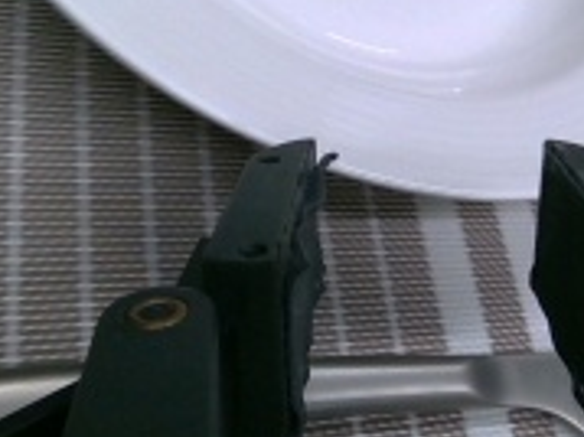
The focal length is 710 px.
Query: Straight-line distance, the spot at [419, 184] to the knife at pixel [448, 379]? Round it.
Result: 5 centimetres
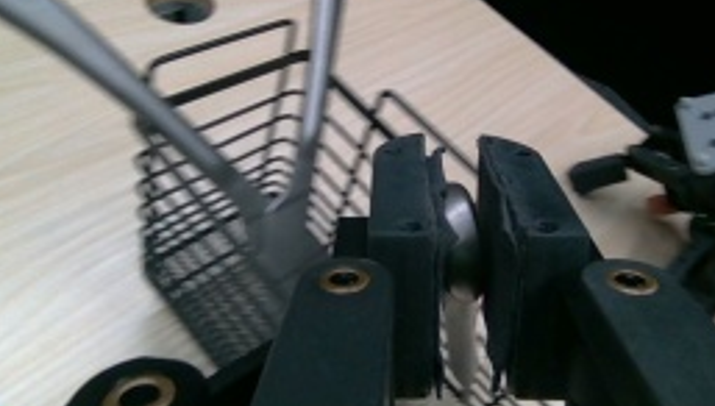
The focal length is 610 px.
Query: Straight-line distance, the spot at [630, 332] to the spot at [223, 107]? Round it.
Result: 37 centimetres
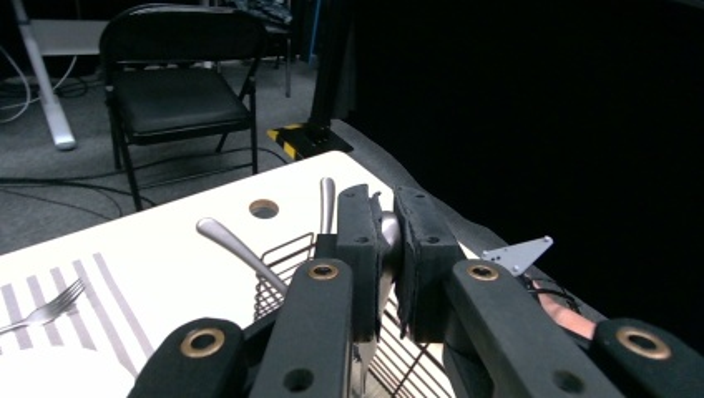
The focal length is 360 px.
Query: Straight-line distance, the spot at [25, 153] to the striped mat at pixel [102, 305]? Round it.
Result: 154 centimetres
